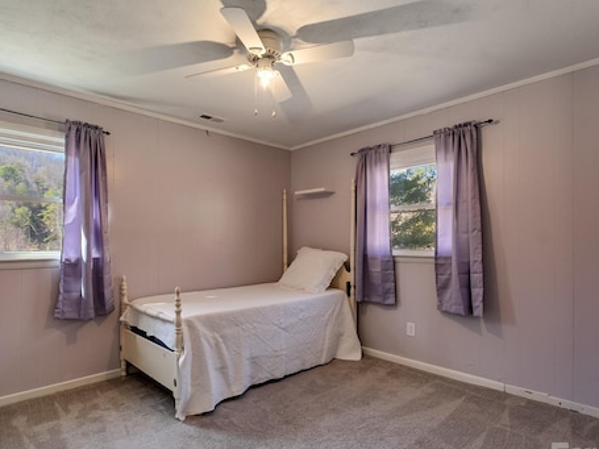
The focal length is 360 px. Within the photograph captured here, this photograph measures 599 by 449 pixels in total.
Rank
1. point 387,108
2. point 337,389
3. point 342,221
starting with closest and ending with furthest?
point 337,389, point 387,108, point 342,221

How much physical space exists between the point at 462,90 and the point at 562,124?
733 mm

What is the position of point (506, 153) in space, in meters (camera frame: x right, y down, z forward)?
(1.60, -0.55, 2.99)

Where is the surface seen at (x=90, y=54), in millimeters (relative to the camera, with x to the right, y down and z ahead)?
(-1373, -1106, 2244)

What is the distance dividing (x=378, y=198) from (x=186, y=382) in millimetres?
2424

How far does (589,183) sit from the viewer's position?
2.64 meters

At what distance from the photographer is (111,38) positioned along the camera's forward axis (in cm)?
209

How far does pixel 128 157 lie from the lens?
3097mm

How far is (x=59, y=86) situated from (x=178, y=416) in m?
2.64

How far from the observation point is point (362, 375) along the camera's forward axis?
315 cm

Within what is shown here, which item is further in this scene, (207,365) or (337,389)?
(337,389)

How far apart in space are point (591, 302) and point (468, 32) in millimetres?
1959

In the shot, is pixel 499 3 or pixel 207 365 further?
pixel 207 365

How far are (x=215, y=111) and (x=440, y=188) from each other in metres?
2.14

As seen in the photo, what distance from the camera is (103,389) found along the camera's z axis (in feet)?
8.75

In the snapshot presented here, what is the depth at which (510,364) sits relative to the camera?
9.52ft

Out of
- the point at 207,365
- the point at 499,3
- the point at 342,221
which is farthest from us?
the point at 342,221

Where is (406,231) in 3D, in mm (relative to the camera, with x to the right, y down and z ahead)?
(1013, 73, 3571)

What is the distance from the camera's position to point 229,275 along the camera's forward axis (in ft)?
12.8

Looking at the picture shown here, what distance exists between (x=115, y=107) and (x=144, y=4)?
58.2 inches

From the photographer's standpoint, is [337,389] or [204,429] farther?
[337,389]

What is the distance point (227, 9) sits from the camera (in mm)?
1575

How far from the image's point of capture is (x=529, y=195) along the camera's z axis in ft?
9.43
